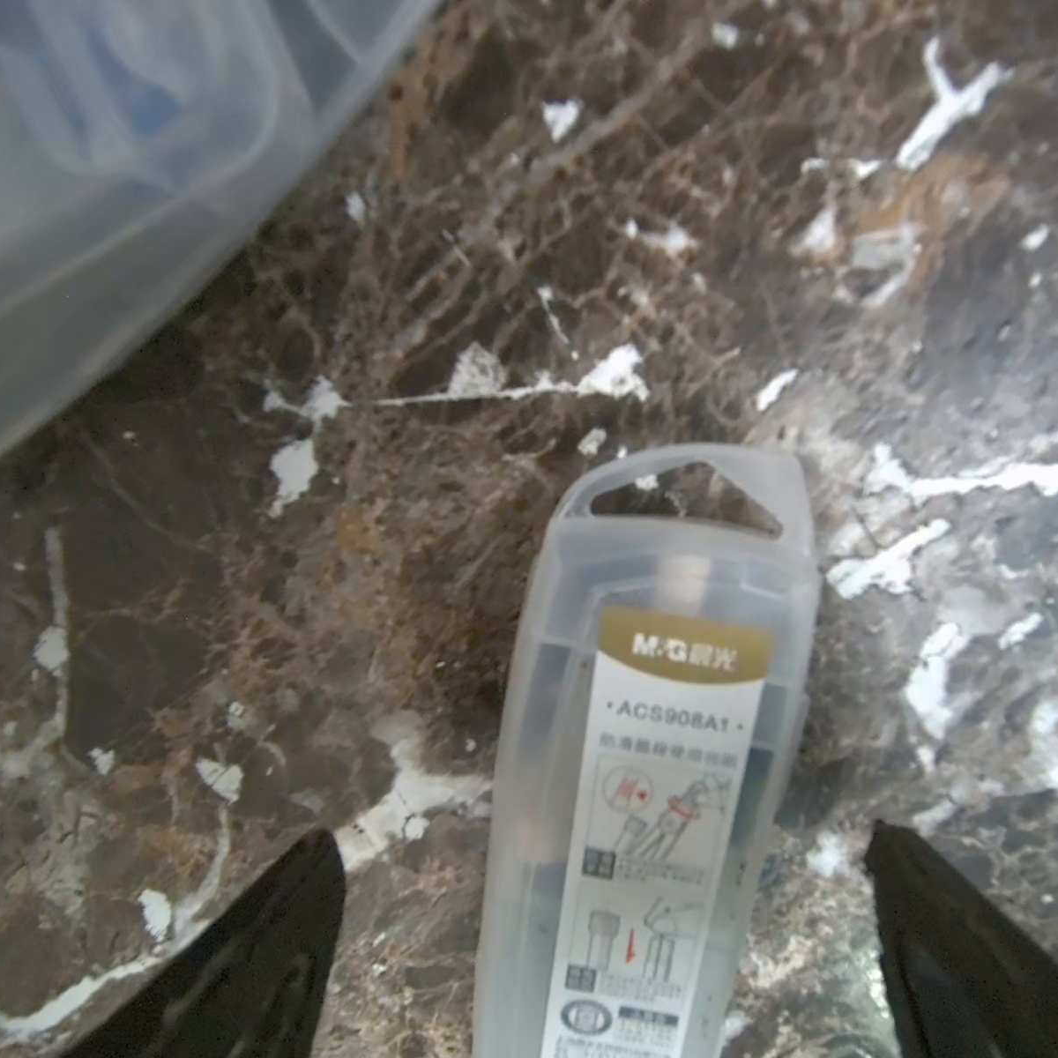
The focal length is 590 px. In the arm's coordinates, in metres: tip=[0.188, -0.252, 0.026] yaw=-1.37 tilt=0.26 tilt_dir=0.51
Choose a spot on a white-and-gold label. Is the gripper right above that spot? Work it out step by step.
White-and-gold label: at (659, 714)
Spot straight below the gripper: (606, 863)
Error right in the picture ≈ 0.008 m
Error up in the picture ≈ 0.026 m
Picture right, in the arm's axes = (cos(yaw), sin(yaw)) = (cos(-1.37), sin(-1.37)) = (0.199, -0.980)
Picture up, in the arm's axes = (-sin(yaw), cos(yaw)) = (0.980, 0.199)
Move = error right · picture right + error up · picture up = 0.008 · (0.199, -0.980) + 0.026 · (0.980, 0.199) = (0.027, -0.003) m
Target = tip + move = (0.188, -0.252) + (0.027, -0.003) = (0.215, -0.255) m
Distance to move = √(0.027² + (-0.003)²) = 0.027 m
Lined up (within 0.02 m)? 0.027 ≥ 0.02, so no
